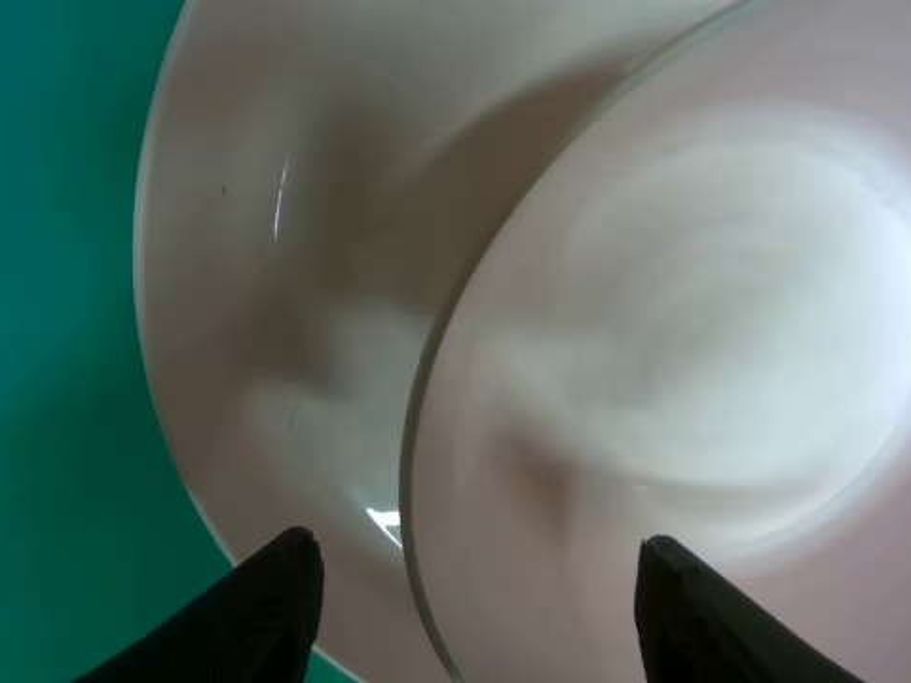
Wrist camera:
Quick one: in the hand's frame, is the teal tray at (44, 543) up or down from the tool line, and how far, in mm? down by 23
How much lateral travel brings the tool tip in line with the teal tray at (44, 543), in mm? left by 92
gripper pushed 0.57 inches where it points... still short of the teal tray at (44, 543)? Yes.
